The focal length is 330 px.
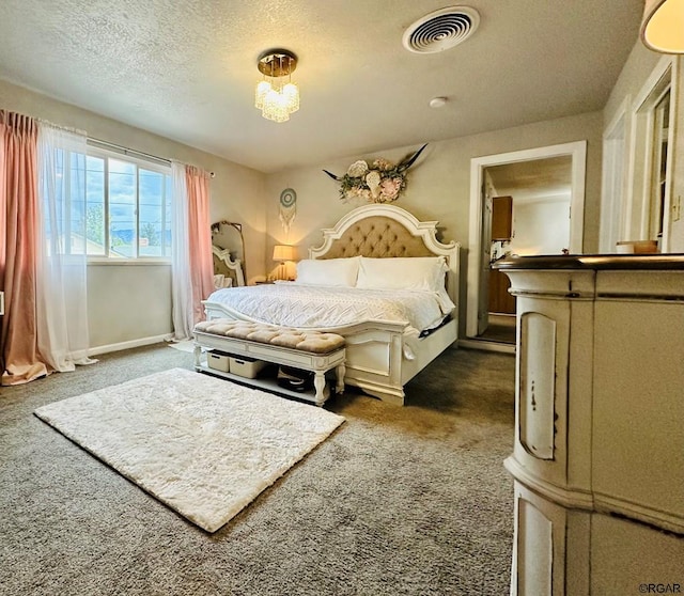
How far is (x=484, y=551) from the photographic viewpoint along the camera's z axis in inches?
45.3

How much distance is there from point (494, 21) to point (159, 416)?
3.20 meters

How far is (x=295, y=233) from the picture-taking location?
17.2 feet

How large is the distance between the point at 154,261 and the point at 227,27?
2.72 metres

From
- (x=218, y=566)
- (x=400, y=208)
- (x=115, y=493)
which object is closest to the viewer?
(x=218, y=566)

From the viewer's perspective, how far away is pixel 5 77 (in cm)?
274

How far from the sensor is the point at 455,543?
3.89 feet

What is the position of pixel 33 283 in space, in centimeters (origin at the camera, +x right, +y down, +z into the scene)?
(-268, -13, 290)

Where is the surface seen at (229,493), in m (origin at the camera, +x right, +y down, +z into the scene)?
(-0.47, 0.82, 1.40)

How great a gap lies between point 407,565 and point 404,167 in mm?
4092

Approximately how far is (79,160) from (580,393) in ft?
13.7

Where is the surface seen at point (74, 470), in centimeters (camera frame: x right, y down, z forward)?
(-126, 81, 157)

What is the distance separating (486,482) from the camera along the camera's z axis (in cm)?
153

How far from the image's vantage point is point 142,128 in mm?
3740

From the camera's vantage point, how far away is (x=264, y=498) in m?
1.40

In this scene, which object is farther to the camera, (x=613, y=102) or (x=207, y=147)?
(x=207, y=147)

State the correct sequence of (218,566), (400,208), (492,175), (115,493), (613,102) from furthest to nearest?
(492,175), (400,208), (613,102), (115,493), (218,566)

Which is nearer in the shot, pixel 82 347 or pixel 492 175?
pixel 82 347

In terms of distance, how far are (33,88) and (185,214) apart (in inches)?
64.1

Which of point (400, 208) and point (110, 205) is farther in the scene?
point (400, 208)

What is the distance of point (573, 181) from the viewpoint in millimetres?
3404

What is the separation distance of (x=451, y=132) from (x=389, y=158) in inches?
33.5

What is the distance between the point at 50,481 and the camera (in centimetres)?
149
